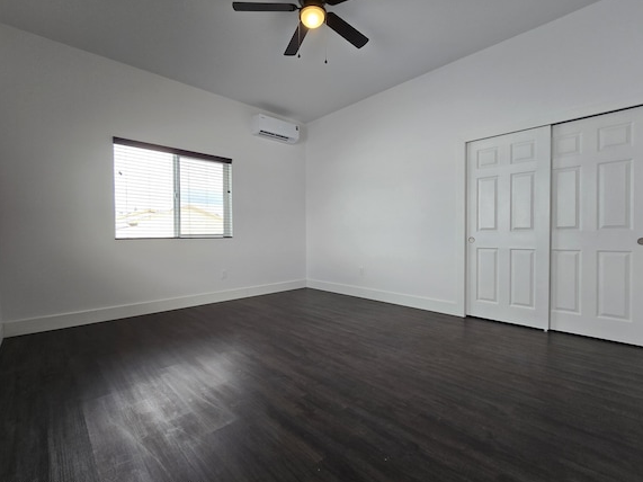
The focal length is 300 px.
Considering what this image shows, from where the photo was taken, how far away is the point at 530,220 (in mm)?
3155

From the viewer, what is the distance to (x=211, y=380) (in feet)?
6.54

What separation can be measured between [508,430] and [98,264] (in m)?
3.98

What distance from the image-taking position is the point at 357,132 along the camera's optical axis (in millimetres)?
4688

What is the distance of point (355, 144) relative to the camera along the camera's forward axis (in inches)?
186

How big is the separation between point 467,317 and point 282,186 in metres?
3.44

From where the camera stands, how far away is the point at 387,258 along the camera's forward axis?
432 cm

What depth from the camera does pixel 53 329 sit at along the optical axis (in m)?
2.97

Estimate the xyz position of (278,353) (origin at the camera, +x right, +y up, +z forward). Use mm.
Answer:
(-366, -942, 2457)

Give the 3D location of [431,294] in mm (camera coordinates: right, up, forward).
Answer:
(1410, -692, 3846)

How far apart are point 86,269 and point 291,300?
2.55 m

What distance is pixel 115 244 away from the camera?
3409 mm

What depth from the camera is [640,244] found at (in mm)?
2613

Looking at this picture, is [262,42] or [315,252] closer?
[262,42]

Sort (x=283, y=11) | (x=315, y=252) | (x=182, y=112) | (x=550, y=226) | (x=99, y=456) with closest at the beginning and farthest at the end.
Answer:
(x=99, y=456), (x=283, y=11), (x=550, y=226), (x=182, y=112), (x=315, y=252)

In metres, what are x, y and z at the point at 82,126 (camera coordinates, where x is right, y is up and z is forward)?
(-2.63, 1.25, 3.19)

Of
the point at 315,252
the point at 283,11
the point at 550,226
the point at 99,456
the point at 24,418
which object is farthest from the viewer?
the point at 315,252

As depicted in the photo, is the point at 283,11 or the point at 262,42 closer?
the point at 283,11

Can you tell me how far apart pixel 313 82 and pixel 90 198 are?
3065 millimetres

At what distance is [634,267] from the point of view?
2.64 m

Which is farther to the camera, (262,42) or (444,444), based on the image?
(262,42)

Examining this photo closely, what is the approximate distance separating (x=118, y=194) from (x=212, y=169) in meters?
1.29

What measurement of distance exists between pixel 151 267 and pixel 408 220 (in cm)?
343
